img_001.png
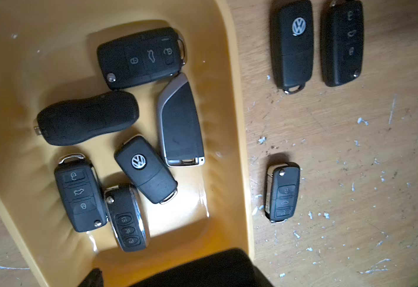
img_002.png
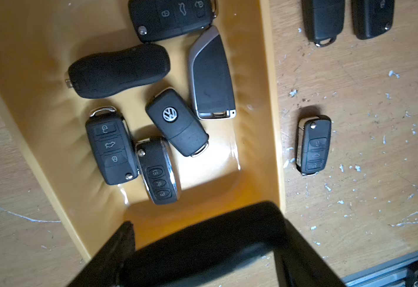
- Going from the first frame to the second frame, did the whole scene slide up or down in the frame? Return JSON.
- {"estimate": "up"}
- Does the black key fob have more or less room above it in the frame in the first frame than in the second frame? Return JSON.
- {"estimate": "more"}
